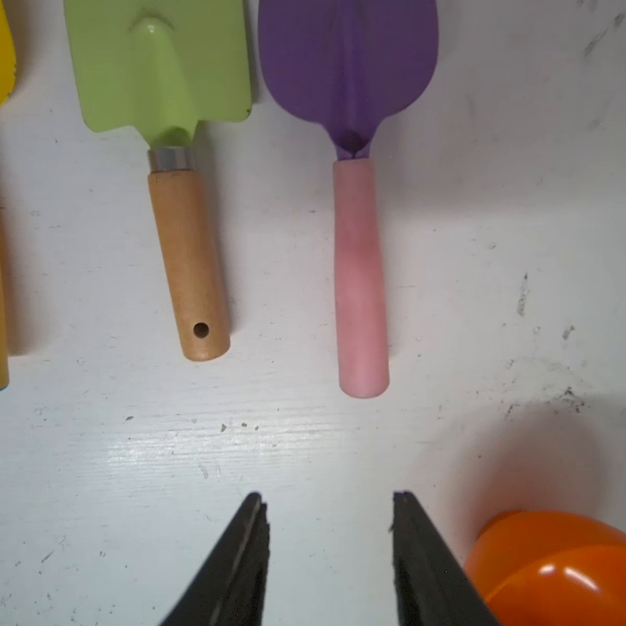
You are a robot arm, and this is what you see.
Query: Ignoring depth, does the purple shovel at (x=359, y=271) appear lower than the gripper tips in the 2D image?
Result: No.
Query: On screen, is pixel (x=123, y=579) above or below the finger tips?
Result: Pixel (x=123, y=579) appears below the finger tips in the shot.
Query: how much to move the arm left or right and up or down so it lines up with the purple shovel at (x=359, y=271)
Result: That's 1.4 centimetres right and 3.4 centimetres up.
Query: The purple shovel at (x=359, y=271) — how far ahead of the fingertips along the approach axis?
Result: Around 8.2 centimetres to go.
